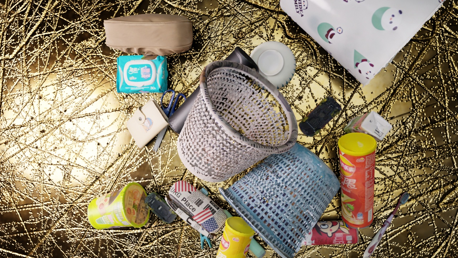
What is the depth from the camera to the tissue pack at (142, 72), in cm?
83.1
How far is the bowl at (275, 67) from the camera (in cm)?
77.2
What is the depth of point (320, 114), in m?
0.760
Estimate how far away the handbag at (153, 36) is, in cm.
77.9
